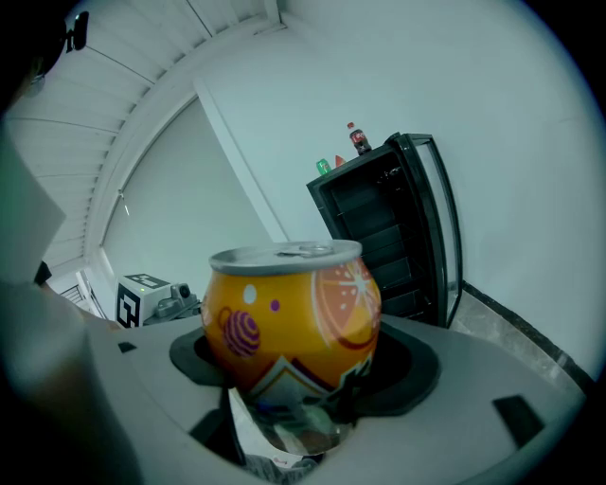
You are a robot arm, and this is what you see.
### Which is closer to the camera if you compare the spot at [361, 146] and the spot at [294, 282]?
spot at [294, 282]

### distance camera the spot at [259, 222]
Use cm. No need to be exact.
94

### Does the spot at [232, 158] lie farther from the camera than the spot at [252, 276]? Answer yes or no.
yes

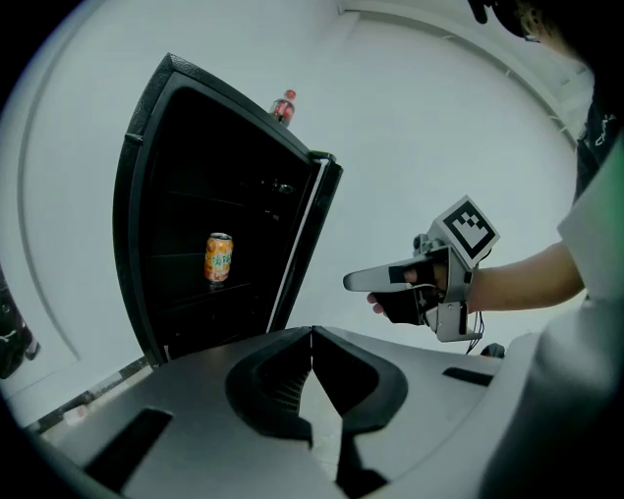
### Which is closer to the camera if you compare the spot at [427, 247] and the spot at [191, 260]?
spot at [427, 247]

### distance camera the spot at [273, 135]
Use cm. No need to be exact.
22

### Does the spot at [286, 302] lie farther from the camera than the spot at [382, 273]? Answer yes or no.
yes

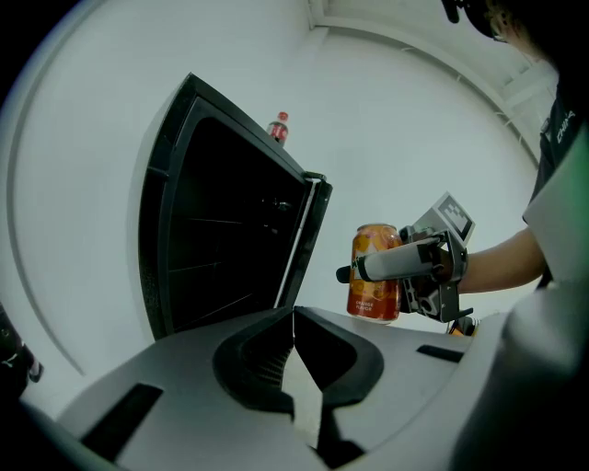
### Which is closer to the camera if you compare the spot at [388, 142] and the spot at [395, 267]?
spot at [395, 267]

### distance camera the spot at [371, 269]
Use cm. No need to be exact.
12

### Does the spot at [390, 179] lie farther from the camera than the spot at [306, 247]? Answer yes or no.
yes

